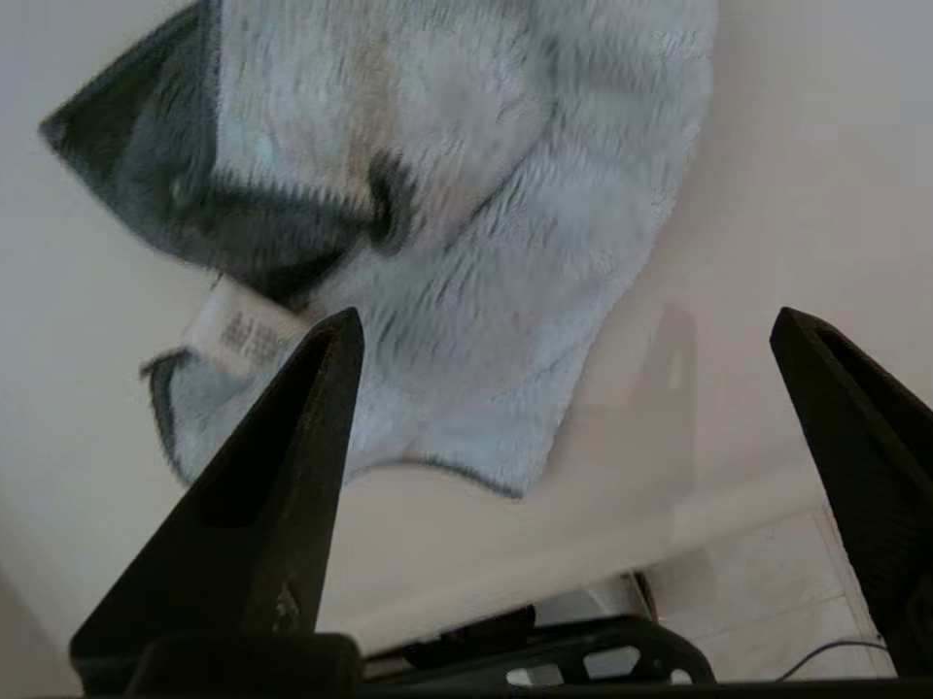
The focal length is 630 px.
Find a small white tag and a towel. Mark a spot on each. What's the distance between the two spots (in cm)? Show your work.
Small white tag: pixel (239, 333), depth ≈ 16.2 cm
Towel: pixel (407, 158), depth ≈ 15.2 cm
Gap in the image plane ≈ 6.2 cm
Depth gap = 16.2 - 15.2 = 1.0 cm
Distance = sqrt(gap in the image plane^2 + depth gap^2) = sqrt(6.2^2 + 1.0^2) = 6.3 cm
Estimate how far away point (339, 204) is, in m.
0.159
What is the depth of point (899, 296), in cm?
17.1
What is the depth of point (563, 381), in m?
0.181
